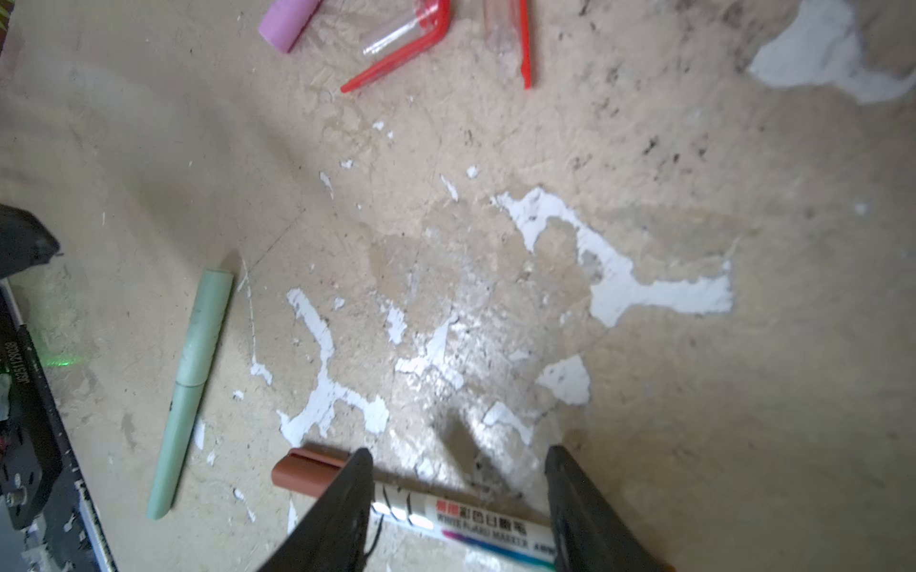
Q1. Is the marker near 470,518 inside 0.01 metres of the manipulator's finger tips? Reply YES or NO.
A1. NO

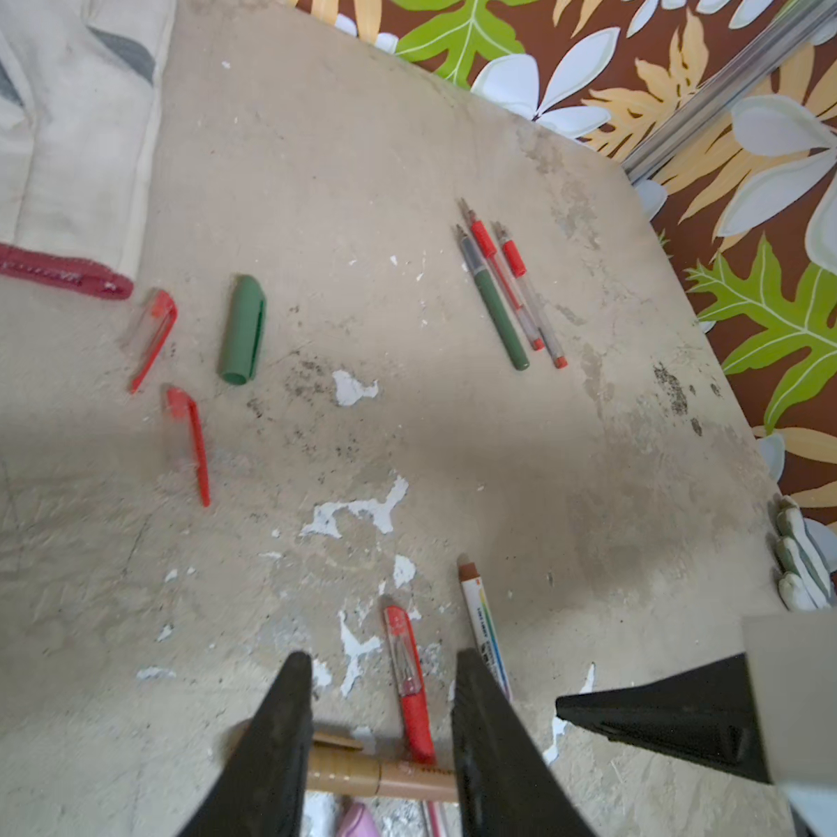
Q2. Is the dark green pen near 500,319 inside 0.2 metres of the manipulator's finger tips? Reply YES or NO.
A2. NO

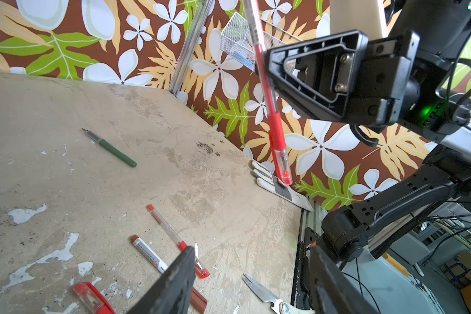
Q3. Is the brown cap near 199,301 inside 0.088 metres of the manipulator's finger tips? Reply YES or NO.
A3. NO

